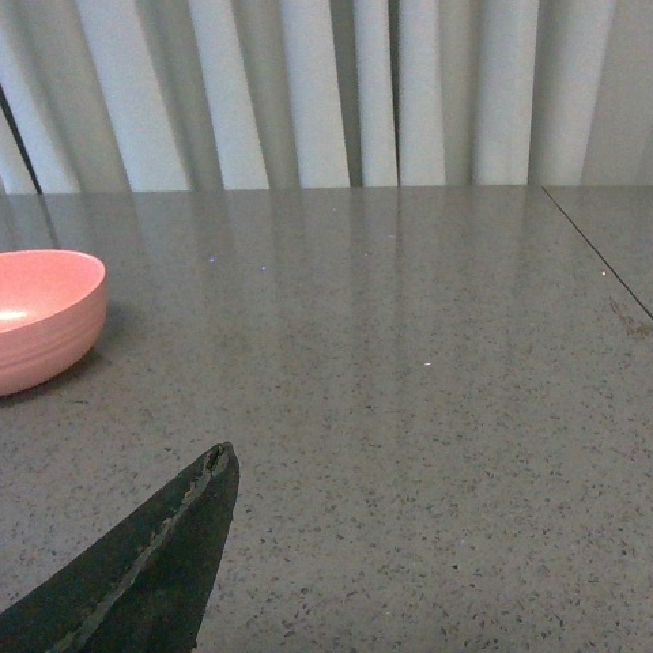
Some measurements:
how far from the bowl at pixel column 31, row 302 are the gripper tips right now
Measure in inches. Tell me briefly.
Close to 15.5 inches.

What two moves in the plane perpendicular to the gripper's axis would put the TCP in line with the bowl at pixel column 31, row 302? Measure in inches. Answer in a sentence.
It's 10.7 inches left and 4.1 inches down in the gripper's frame.

